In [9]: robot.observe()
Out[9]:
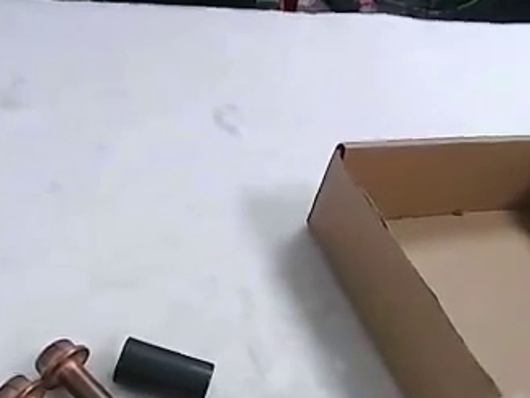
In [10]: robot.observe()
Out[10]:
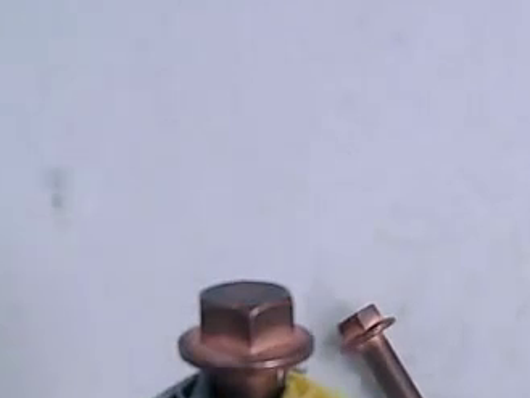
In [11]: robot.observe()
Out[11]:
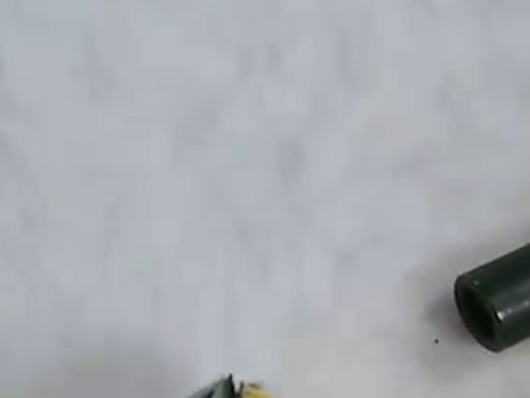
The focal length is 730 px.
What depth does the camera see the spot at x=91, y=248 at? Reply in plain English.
Along the camera's viewing axis, the spot at x=91, y=248 is 6.3 inches out.

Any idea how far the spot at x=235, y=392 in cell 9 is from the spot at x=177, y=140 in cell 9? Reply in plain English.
A string stretched from the spot at x=235, y=392 in cell 9 to the spot at x=177, y=140 in cell 9 would measure 7.3 inches.

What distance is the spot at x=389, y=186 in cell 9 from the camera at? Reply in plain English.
Seen from the camera, the spot at x=389, y=186 in cell 9 lies at a depth of 16.5 inches.

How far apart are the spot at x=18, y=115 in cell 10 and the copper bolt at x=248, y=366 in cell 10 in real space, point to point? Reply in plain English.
The distance of the spot at x=18, y=115 in cell 10 from the copper bolt at x=248, y=366 in cell 10 is about 8.2 inches.

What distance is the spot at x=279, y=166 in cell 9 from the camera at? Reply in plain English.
Looking through the camera, the spot at x=279, y=166 in cell 9 is about 17.9 inches away.

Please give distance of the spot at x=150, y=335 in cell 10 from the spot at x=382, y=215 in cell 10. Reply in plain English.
Between the spot at x=150, y=335 in cell 10 and the spot at x=382, y=215 in cell 10, the distance is 3.8 inches.

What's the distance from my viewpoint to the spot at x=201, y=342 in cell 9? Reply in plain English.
The spot at x=201, y=342 in cell 9 appears at a camera distance of 13.2 inches.

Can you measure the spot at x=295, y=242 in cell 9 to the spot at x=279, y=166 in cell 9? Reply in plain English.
The vector from the spot at x=295, y=242 in cell 9 to the spot at x=279, y=166 in cell 9 has a length of 2.7 inches.

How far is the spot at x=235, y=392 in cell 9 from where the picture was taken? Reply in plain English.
The scene depth at the spot at x=235, y=392 in cell 9 is 12.6 inches.

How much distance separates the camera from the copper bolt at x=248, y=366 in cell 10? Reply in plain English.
The range from the camera to the copper bolt at x=248, y=366 in cell 10 is 4.6 inches.

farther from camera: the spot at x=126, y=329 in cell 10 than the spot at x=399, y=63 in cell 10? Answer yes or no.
no

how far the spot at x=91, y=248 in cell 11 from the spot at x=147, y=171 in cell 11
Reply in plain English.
The segment joining the spot at x=91, y=248 in cell 11 and the spot at x=147, y=171 in cell 11 has a length of 0.9 inches.

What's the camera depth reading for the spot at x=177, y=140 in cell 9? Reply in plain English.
The distance between the lens and the spot at x=177, y=140 in cell 9 is 17.9 inches.

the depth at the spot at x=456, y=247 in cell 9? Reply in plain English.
From the lens, the spot at x=456, y=247 in cell 9 is about 17.5 inches away.

